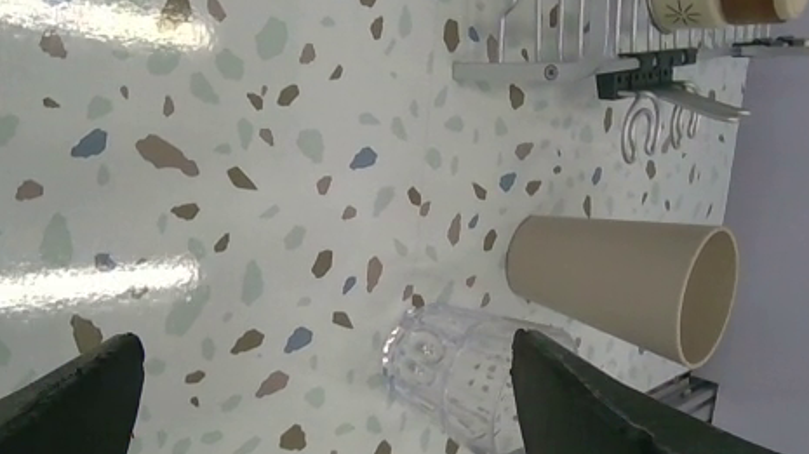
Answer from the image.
> Give the true size of the beige cup at column 655, row 284 along its longest axis. (Unit: mm) Just the number.
144
> Kindly provide the distance between the dish rack at column 573, row 23 and the beige cup at column 655, row 284. (Unit: mm) Just the number.
203
> hey which is further back, the dish rack or the beige cup at column 655, row 284
dish rack
